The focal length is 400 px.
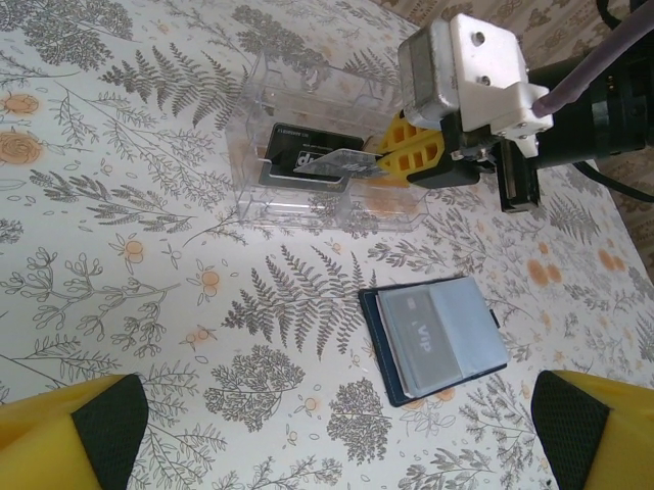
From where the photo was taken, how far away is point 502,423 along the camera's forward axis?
38.7 cm

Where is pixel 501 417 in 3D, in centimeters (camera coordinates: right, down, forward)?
(16.8, 16.9, 38.9)

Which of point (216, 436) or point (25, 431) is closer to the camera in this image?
point (25, 431)

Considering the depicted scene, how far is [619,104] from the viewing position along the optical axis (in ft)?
0.636

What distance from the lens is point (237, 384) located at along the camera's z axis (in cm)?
27.9

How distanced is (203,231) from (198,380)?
114 millimetres

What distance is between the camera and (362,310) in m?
0.361

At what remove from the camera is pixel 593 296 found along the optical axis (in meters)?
0.582

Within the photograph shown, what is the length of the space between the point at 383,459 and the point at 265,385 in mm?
113

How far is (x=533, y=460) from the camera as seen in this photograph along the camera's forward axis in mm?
386

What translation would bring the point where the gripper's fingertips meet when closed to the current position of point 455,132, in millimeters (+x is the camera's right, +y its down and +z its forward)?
(55, -86, 86)

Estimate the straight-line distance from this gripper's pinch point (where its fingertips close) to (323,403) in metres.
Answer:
0.229

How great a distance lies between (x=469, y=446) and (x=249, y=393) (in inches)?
8.30

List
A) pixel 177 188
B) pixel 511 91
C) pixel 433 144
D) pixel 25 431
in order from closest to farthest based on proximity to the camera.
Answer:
pixel 25 431, pixel 511 91, pixel 433 144, pixel 177 188

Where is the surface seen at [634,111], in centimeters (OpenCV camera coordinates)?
(14.9, -6.6, 19.4)

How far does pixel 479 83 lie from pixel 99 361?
0.859 ft

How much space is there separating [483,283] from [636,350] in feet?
1.015

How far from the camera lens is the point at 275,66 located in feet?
1.447

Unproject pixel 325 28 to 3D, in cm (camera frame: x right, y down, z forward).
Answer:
(-0.7, -29.3, 53.2)

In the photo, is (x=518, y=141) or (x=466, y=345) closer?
(x=518, y=141)

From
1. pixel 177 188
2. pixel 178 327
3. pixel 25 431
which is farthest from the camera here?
pixel 177 188

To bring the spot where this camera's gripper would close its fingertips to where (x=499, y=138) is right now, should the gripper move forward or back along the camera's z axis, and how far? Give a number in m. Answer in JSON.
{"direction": "forward", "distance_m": 0.084}

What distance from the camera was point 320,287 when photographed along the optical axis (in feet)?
1.147

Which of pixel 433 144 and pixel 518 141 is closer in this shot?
pixel 518 141

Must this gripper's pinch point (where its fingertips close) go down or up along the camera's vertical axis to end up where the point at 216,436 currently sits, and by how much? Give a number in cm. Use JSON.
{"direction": "down", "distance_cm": 9.0}

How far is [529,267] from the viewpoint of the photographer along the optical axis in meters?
0.531

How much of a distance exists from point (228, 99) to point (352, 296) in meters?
0.227
